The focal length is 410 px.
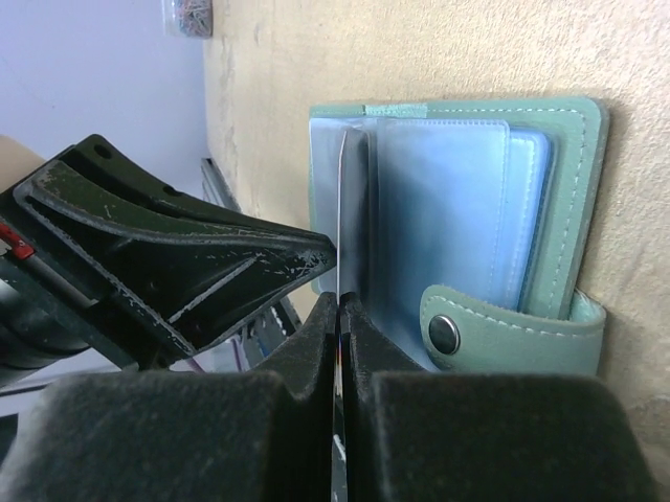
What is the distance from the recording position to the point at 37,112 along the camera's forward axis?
1.901 feet

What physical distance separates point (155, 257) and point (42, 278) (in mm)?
41

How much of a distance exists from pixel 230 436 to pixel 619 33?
0.10m

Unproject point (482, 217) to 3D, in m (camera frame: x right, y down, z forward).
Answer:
(0.037, -0.010, 0.108)

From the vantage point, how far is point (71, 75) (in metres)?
0.57

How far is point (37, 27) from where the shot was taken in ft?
1.77

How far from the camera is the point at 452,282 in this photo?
12.2cm

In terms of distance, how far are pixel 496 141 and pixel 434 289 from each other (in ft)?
0.13

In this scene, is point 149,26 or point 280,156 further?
point 149,26

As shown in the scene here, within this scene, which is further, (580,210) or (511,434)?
(580,210)

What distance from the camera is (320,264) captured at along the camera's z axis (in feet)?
0.61

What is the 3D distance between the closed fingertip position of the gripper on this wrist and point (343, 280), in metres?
0.02

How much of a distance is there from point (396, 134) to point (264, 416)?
0.12 metres

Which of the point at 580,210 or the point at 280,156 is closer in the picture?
the point at 580,210

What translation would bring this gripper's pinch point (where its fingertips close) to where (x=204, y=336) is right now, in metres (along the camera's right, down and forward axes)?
(-0.063, 0.022, 0.043)

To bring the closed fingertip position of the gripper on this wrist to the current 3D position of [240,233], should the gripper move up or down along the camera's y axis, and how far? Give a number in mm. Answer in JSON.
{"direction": "up", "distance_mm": 26}

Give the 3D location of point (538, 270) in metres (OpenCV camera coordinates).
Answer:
(0.047, 0.003, 0.097)

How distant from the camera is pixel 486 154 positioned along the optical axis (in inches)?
4.09

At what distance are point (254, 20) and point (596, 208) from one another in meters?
0.32

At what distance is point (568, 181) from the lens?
0.09m

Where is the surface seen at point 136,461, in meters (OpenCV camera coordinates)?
(-0.015, 0.015, 0.030)

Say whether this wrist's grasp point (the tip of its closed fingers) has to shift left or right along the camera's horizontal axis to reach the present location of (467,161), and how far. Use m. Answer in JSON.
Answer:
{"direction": "right", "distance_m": 0.035}

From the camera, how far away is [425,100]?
137mm

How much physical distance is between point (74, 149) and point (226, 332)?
0.330 ft

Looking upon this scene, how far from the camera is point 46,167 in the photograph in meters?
0.15

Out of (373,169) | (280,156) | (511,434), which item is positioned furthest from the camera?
(280,156)

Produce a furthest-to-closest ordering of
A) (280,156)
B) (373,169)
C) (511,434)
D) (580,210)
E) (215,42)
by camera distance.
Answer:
(215,42) → (280,156) → (373,169) → (580,210) → (511,434)
